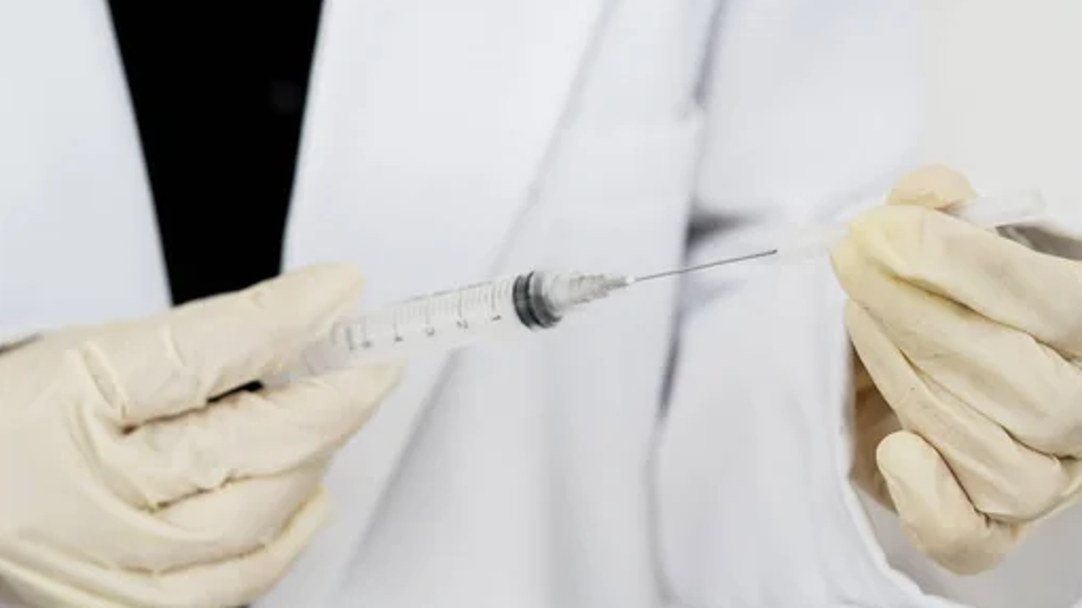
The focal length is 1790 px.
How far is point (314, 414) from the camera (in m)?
0.454
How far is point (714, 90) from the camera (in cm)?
57.4
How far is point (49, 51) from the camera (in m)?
0.500
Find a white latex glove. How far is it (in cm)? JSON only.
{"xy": [157, 452], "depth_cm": 44.8}
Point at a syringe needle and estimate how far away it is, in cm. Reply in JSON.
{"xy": [706, 265], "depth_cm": 45.7}
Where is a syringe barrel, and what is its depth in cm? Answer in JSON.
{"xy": [416, 327], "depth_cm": 46.1}
